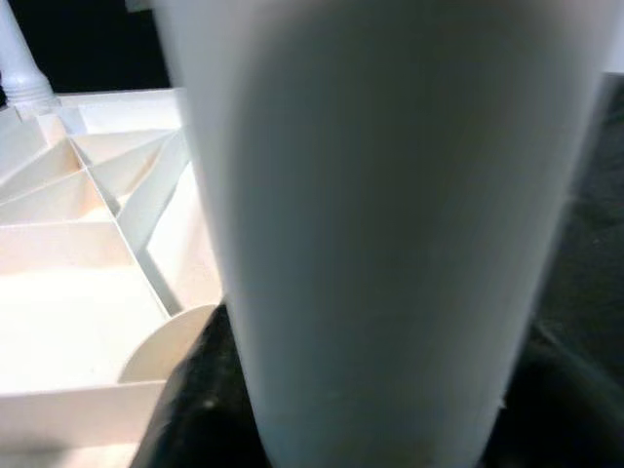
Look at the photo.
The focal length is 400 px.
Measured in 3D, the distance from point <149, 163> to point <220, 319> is 29.6 cm.
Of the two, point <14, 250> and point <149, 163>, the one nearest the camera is point <14, 250>.
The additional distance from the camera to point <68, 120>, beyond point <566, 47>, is 35.2 cm.
